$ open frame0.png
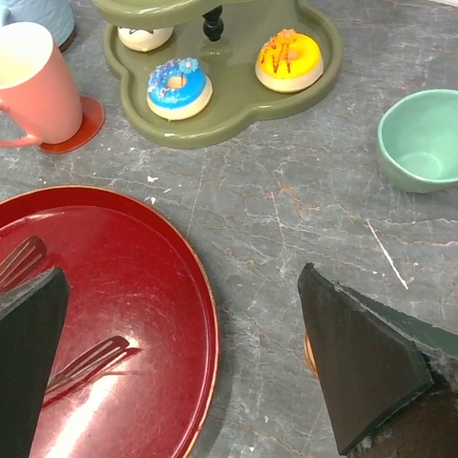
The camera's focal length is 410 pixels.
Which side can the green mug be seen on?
right

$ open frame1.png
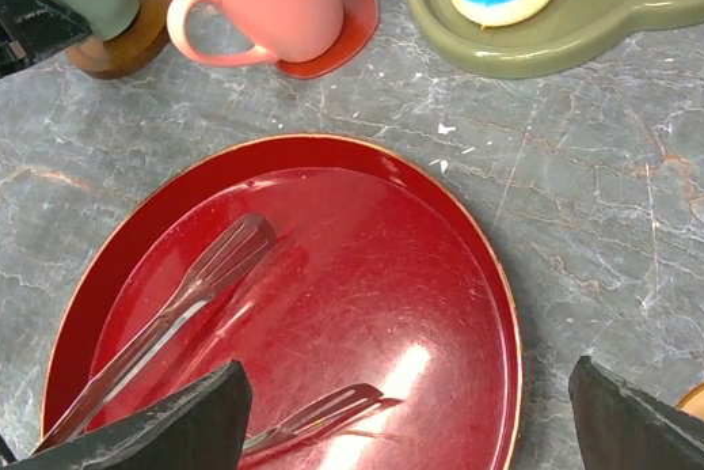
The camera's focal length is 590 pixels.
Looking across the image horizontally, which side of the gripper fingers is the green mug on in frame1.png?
left

